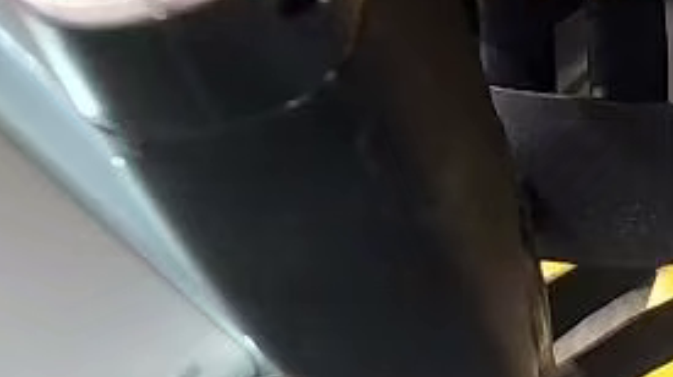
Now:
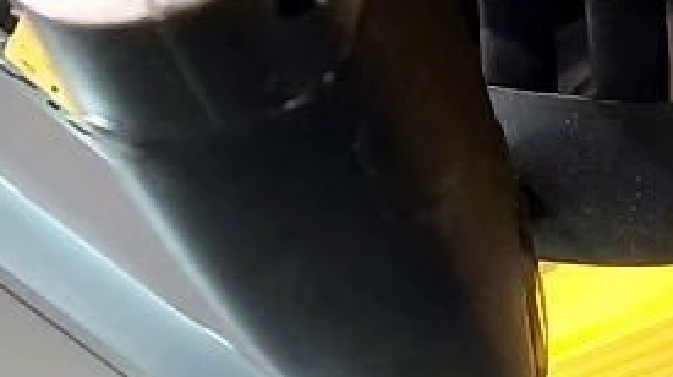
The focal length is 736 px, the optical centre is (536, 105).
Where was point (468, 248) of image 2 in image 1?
on the gripper
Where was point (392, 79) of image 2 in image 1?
on the gripper
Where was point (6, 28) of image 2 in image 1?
hidden
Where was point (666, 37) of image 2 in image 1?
moved
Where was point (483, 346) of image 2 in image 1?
on the gripper
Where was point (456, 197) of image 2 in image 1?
on the gripper
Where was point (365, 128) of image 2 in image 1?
on the gripper
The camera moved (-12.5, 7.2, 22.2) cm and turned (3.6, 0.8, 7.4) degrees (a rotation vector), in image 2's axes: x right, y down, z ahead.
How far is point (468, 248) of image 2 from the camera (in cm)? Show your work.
Match in image 1: it moves with the camera, so can't triangulate
Depth ≈ 7.8 cm
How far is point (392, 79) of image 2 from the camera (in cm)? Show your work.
Match in image 1: it moves with the camera, so can't triangulate
Depth ≈ 6.2 cm
